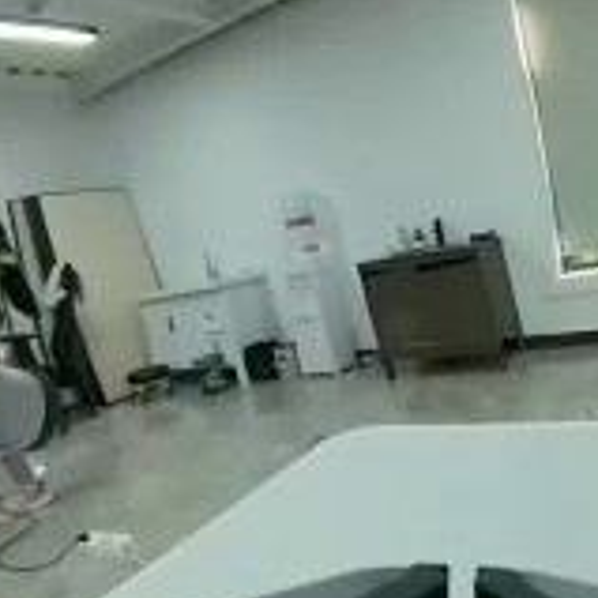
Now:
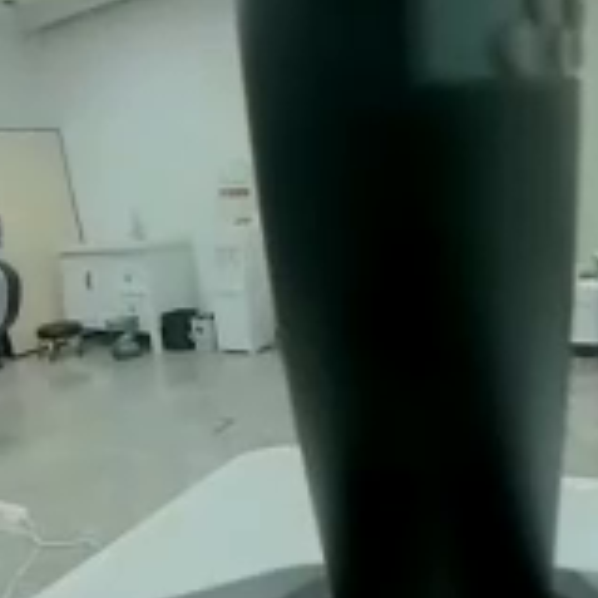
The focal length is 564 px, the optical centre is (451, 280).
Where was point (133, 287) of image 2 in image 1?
[214, 325]
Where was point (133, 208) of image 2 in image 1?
[205, 251]
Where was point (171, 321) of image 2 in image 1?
[254, 353]
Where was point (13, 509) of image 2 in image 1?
[117, 537]
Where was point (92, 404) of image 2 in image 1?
[185, 439]
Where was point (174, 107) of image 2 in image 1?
[232, 149]
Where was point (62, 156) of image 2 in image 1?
[131, 211]
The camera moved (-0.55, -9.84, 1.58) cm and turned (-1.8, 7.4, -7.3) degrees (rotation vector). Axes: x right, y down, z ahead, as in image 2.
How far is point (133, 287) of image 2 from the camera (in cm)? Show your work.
Same point in image 1: (214, 325)
Lens distortion: too large to triangulate
Depth by eye ≈ 406.9 cm
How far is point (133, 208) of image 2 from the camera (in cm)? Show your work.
Same point in image 1: (205, 251)
Lens distortion: too large to triangulate
Depth by eye ≈ 450.8 cm
